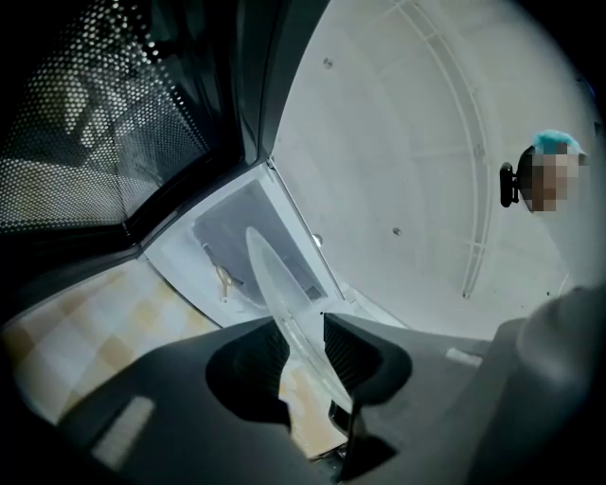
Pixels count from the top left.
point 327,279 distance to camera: 28 cm
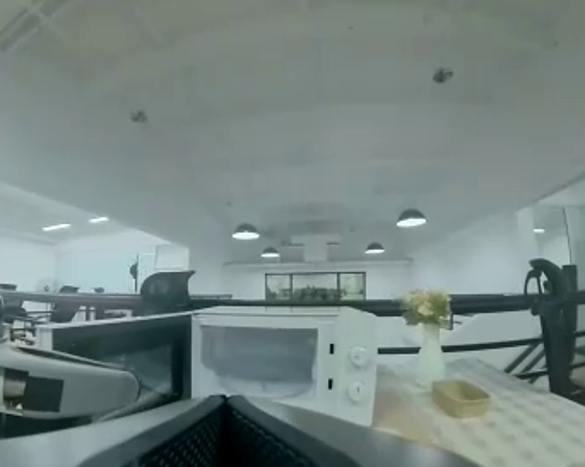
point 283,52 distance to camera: 230 cm
